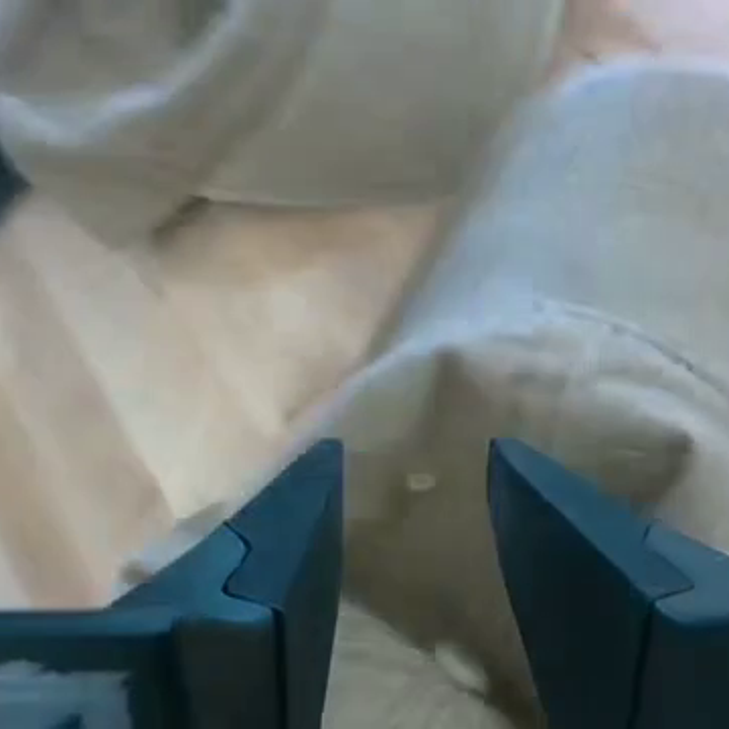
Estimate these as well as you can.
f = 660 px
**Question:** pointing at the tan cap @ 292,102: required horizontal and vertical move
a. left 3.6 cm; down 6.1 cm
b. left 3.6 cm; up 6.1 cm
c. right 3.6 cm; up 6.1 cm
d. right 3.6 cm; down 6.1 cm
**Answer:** b

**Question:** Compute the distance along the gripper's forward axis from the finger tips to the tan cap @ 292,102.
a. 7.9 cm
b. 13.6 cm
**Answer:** b

